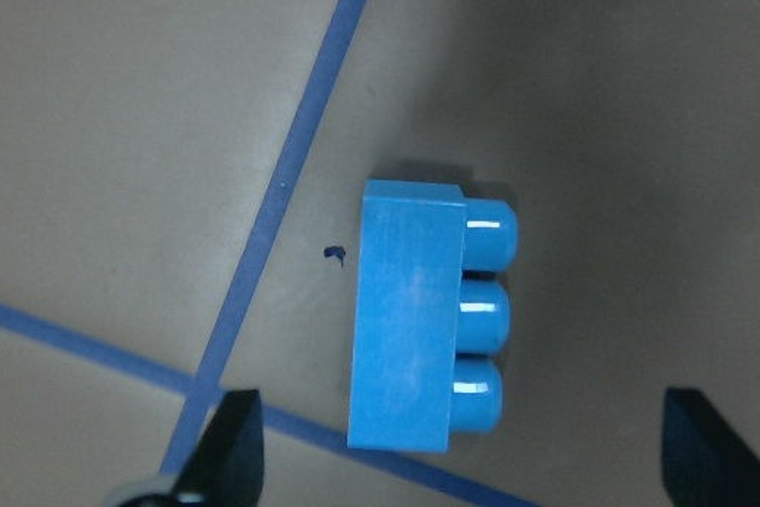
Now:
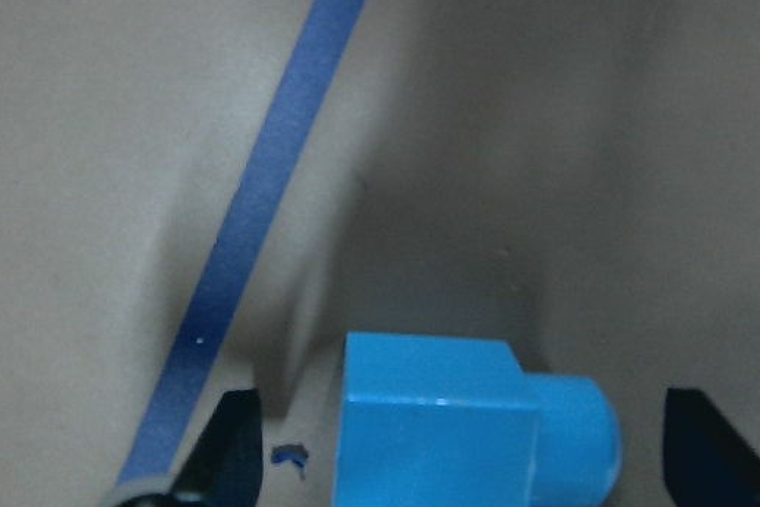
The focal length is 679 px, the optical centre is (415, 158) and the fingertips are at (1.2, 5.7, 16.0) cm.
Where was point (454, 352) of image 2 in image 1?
[426, 186]
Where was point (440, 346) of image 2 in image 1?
[418, 184]
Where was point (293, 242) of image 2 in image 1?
[334, 127]
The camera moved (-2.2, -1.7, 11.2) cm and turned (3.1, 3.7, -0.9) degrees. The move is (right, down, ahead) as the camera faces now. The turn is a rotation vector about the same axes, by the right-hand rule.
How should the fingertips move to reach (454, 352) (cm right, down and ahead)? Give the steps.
In image 1: (426, 186)
Lens distortion: small
Without the rotation = (426, 186) rotated by (-3.1, -3.7, 0.9) degrees = (381, 223)
Parallax in y = 223 - 352 = -129 px
Pixels from centre = 223 - 158 = 65 px
Depth = (focal length * move down - pixels from centre * move ahead) / parallax = (679 * (-1.7) - 65 * 11.2) / (-129) = (-1154.3 - 728) / (-129) = -1882.3 / (-129) = 14.6 cm
Right of the camera = (x - centre x) * depth / focal length = (454 - 415) * 14.6 / 679 = 0.8 cm
Down from the camera = (y - centre y) * depth / focal length = (352 - 158) * 14.6 / 679 = 4.2 cm
From the fingertips = (right, down, depth) - fingertips = (0.8, 4.2, 14.6) - (1.2, 5.7, 16.0) = (-0.4, -1.5, -1.4) cm
Between the fingers? maybe
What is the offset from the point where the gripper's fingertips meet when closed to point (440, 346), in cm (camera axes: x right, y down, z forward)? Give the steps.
In image 1: (418, 184)
Lens distortion: small
Without the rotation = (418, 184) rotated by (-3.1, -3.7, 0.9) degrees = (373, 221)
Parallax in y = 221 - 346 = -125 px
Pixels from centre = 221 - 158 = 63 px
Depth = (focal length * move down - pixels from centre * move ahead) / parallax = (679 * (-1.7) - 63 * 11.2) / (-125) = (-1154.3 - 705.6) / (-125) = -1859.9 / (-125) = 14.9 cm
Right of the camera = (x - centre x) * depth / focal length = (440 - 415) * 14.9 / 679 = 0.5 cm
Down from the camera = (y - centre y) * depth / focal length = (346 - 158) * 14.9 / 679 = 4.1 cm
From the fingertips = (right, down, depth) - fingertips = (0.5, 4.1, 14.9) - (1.2, 5.7, 16.0) = (-0.7, -1.6, -1.1) cm
Between the fingers? maybe
